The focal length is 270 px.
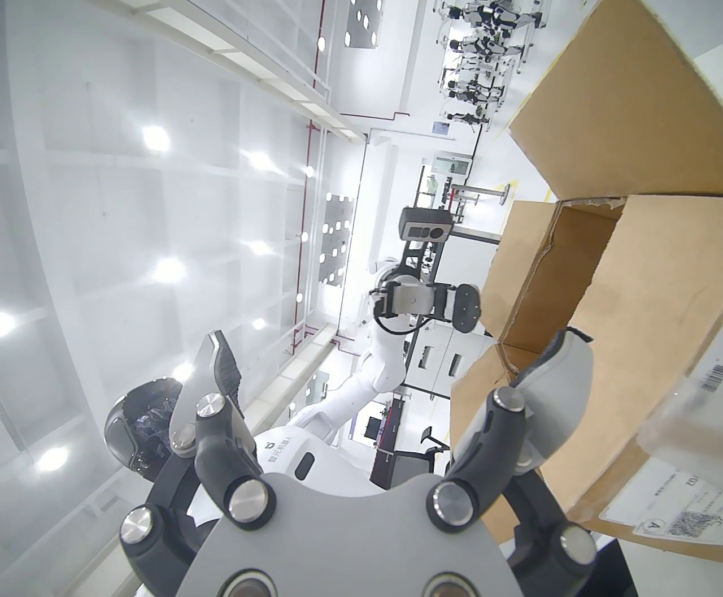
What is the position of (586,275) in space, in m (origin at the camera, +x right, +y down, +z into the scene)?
(0.339, -0.039, 0.379)

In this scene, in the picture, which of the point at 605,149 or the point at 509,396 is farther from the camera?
the point at 605,149

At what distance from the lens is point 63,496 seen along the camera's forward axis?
10.144ft

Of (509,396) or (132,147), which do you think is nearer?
(509,396)

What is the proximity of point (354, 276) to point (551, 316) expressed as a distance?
600.4cm

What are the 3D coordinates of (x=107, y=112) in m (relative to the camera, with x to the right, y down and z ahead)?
(-2.579, -2.011, 2.654)

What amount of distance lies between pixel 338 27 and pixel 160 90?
3772 mm

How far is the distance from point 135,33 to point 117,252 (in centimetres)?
244.8

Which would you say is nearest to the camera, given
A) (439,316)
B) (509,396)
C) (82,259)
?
(509,396)

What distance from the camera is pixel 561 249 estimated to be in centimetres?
37.9

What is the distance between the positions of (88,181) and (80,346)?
184.2 cm

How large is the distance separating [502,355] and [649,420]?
0.273 metres

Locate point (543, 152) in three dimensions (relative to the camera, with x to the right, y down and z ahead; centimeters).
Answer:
(21.2, -16.6, 28.6)

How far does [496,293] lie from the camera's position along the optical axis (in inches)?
19.34

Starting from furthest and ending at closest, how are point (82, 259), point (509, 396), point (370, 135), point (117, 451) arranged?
point (370, 135)
point (82, 259)
point (117, 451)
point (509, 396)

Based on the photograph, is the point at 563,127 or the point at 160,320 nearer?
the point at 563,127

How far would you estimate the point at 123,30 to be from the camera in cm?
252.2

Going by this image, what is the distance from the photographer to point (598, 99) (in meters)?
0.154

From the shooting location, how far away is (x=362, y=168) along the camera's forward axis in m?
5.520

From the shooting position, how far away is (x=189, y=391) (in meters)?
0.090

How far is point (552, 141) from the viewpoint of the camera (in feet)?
0.813

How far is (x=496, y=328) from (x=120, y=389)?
180.47 inches

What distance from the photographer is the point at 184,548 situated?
0.201 ft
